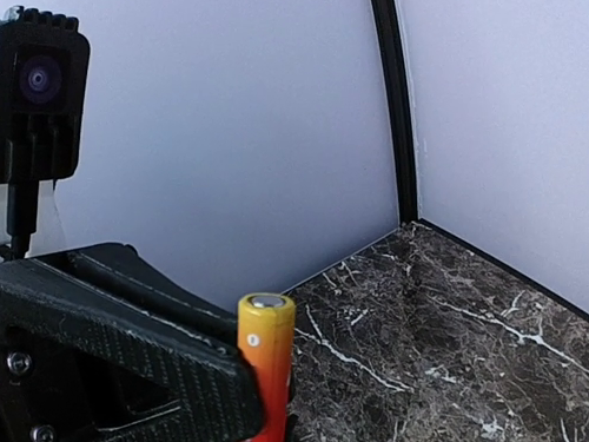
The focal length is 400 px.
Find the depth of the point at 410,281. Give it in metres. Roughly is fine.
Close to 0.65 m.

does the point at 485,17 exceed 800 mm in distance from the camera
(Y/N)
N.

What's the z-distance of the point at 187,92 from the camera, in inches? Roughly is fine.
I'd say 21 in.

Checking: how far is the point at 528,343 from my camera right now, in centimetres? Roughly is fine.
49 cm, roughly.

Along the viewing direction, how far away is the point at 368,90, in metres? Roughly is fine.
Depth: 0.70 m.

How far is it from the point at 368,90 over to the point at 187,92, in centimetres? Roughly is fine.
Roughly 33 cm in a straight line.

